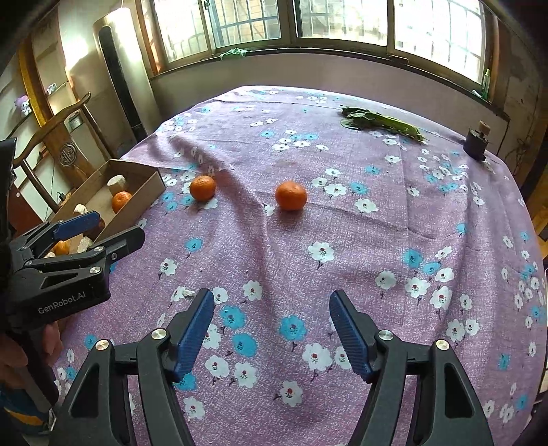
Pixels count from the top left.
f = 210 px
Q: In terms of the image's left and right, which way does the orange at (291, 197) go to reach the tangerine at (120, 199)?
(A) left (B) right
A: A
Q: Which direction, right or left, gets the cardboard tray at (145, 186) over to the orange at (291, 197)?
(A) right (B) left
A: A
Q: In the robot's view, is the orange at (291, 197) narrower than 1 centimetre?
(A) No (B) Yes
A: A
